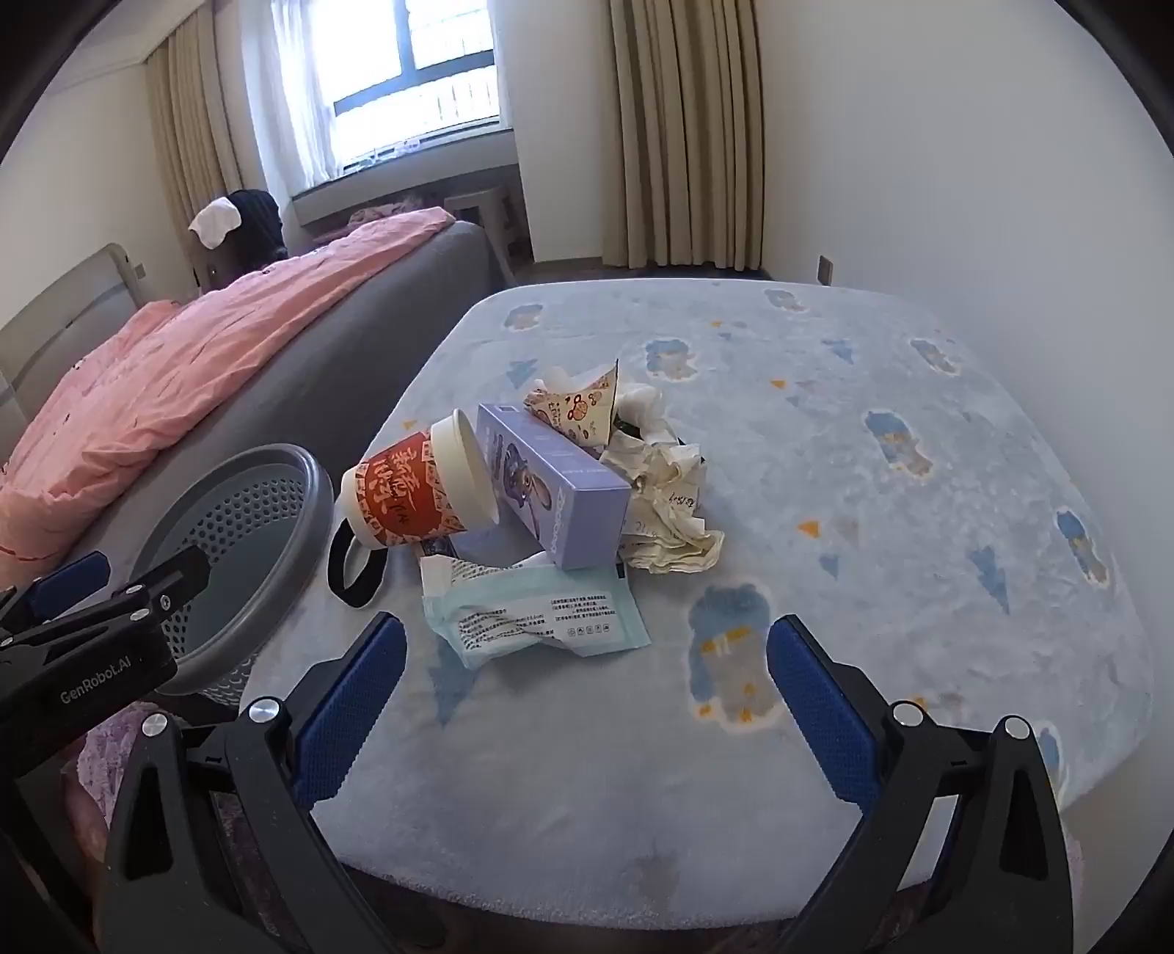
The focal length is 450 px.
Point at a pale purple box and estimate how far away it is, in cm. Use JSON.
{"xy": [548, 481], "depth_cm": 22.2}
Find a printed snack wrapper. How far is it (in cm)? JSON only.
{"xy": [577, 405], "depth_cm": 25.9}
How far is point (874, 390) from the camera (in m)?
0.364
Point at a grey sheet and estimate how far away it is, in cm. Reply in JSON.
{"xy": [336, 382], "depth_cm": 59.4}
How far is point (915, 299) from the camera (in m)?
0.686
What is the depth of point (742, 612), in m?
0.230
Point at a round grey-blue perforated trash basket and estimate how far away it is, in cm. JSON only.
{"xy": [258, 514], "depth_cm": 40.6}
